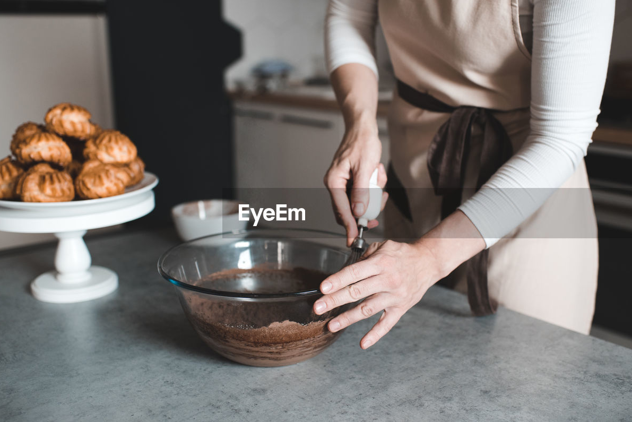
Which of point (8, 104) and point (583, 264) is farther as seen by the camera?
point (8, 104)

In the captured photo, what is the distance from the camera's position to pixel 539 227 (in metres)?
0.96

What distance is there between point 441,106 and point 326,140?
4.94 feet

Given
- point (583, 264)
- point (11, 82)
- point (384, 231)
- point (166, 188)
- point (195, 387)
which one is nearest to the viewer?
point (195, 387)

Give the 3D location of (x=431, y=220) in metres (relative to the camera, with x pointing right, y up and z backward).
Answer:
(0.21, -0.02, -1.08)

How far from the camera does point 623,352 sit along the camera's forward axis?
709mm

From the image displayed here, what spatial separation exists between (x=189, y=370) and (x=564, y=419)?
406mm

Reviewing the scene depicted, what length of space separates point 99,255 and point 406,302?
632mm

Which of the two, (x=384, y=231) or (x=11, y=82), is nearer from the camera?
(x=384, y=231)

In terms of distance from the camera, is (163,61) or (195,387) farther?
(163,61)

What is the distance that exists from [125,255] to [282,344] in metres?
0.53

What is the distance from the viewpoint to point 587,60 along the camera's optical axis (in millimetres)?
708

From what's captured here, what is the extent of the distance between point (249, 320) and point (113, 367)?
19cm

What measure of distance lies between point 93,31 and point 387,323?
2.32 metres

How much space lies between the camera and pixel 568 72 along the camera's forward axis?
72 cm

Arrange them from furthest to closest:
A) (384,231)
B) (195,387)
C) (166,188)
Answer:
(166,188) > (384,231) > (195,387)

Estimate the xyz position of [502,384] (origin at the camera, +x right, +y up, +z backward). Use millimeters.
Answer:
(206, -191, -640)

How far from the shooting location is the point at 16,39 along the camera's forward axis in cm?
233

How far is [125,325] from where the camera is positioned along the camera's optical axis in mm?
790

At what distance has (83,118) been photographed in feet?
3.12

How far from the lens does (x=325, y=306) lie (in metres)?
0.61

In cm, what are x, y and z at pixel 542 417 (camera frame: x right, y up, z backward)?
(23, -21, -58)

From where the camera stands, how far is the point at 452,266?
0.71 m
